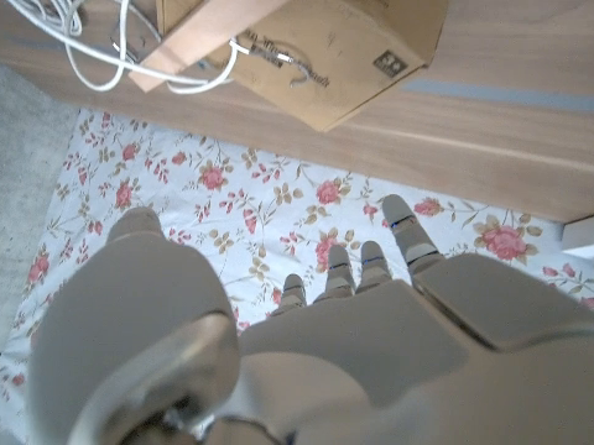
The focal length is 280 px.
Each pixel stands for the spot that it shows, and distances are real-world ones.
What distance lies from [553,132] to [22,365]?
1.186 m

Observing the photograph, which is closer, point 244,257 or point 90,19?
point 90,19

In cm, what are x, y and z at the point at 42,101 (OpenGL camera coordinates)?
(-79.6, 34.9, -76.2)

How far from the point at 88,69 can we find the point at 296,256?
1.896ft

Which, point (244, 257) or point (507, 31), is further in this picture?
point (244, 257)

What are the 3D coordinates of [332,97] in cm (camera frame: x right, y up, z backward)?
(3.2, 11.3, -28.2)

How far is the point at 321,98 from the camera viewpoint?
0.946ft

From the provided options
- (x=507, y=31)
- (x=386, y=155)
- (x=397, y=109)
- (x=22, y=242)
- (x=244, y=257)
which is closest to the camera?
(x=507, y=31)

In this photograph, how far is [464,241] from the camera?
541 mm

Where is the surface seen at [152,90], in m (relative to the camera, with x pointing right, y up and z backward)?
(-0.296, 0.249, -0.533)

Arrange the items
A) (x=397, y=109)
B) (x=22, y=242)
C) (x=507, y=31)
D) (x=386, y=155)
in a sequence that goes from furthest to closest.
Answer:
(x=22, y=242)
(x=386, y=155)
(x=397, y=109)
(x=507, y=31)

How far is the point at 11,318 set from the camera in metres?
0.813

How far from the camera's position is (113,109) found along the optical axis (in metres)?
0.706

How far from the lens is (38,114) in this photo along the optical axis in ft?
2.492

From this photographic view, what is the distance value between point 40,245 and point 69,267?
158mm

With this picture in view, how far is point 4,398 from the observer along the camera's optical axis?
2.118ft

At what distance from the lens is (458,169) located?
0.470m

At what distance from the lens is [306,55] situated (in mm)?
241

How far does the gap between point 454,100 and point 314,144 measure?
0.240 meters

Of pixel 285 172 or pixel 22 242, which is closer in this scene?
pixel 285 172

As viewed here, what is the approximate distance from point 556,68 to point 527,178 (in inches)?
7.93

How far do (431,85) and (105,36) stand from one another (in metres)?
0.482

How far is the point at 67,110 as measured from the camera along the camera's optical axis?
84.0 centimetres
